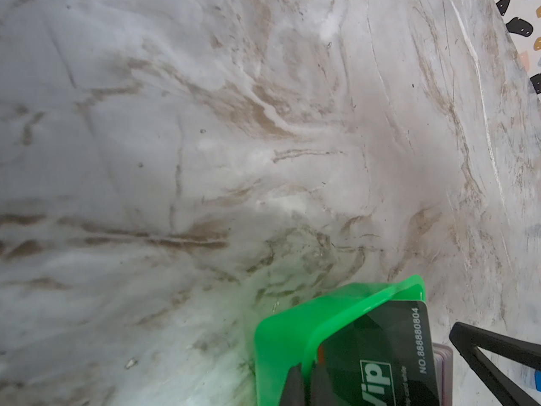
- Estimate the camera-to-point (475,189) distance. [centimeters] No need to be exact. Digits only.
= 30
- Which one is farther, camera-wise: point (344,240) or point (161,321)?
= point (344,240)
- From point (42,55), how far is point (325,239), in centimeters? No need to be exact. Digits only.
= 14
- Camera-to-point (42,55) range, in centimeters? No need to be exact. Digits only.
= 10
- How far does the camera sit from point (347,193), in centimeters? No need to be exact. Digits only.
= 18
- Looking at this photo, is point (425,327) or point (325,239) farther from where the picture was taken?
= point (325,239)
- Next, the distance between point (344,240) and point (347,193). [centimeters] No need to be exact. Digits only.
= 3
